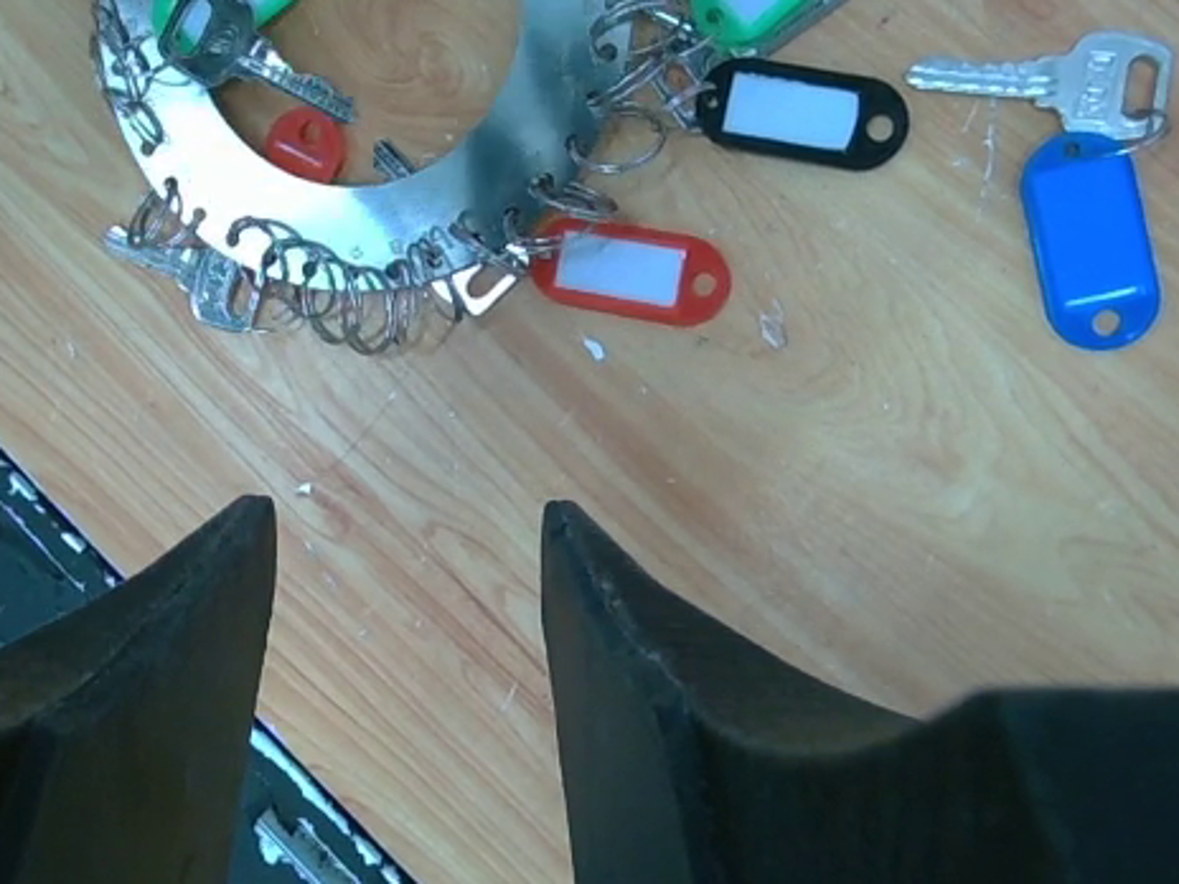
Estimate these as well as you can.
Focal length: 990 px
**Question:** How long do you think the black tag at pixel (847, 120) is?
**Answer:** Estimated 4.8 cm.

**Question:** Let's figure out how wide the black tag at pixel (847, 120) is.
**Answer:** That'd be about 2.1 cm.

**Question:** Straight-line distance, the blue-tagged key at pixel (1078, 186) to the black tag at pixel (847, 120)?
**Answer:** About 5.1 cm apart.

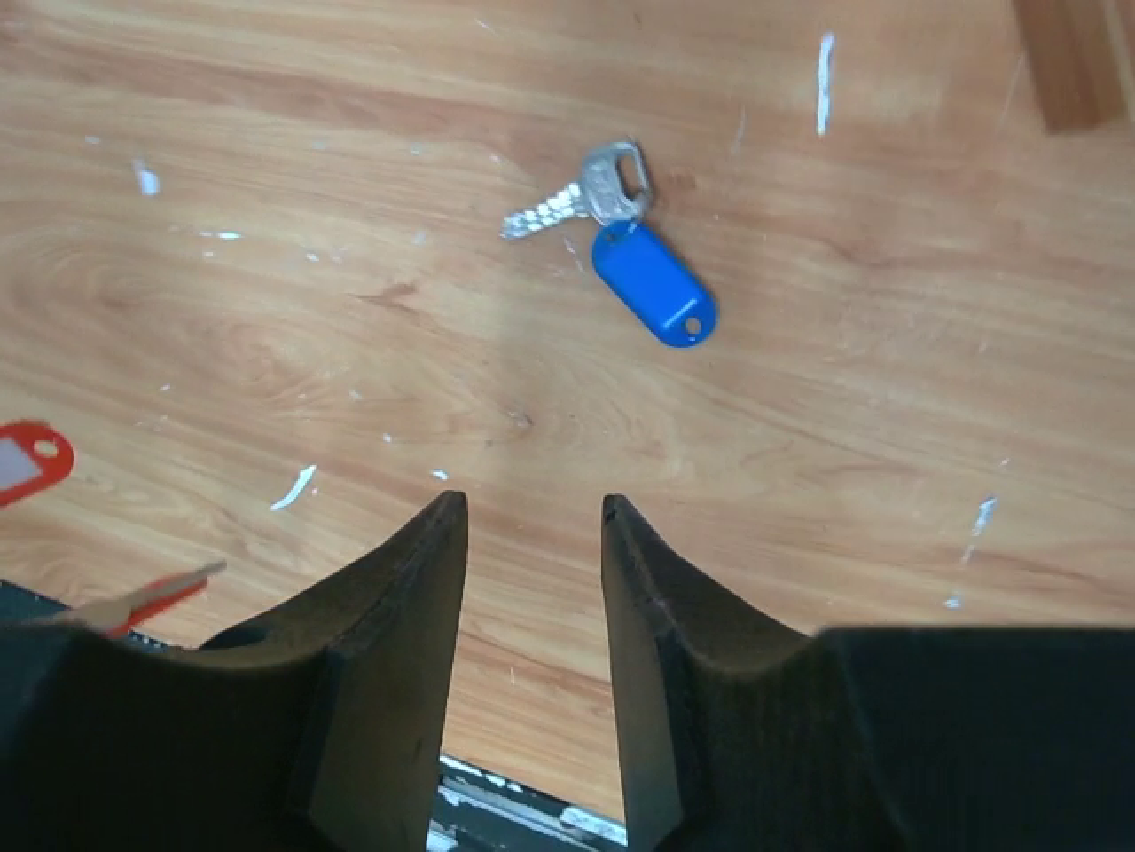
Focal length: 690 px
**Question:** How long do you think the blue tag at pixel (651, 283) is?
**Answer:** Estimated 4.8 cm.

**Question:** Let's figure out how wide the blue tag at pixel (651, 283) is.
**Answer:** That'd be about 2.1 cm.

